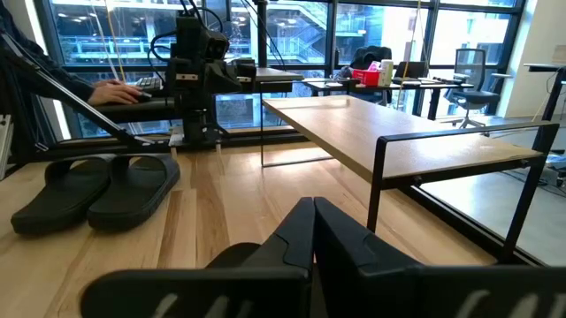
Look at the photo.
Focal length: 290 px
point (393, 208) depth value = 1.5 ft.
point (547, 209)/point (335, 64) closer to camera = Point (547, 209).
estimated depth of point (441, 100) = 12.2 ft.
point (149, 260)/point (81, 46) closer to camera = Point (149, 260).
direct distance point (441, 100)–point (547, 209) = 6.9 ft.
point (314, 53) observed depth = 11.4 ft.
